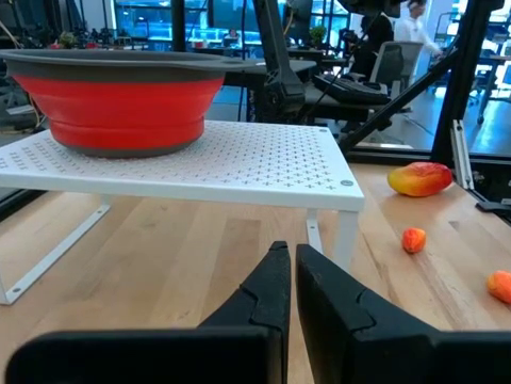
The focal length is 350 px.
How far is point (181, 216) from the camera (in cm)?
49.3
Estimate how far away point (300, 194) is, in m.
0.244
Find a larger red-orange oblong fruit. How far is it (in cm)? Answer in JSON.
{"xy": [417, 180], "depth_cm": 57.3}
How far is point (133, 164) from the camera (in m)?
0.285
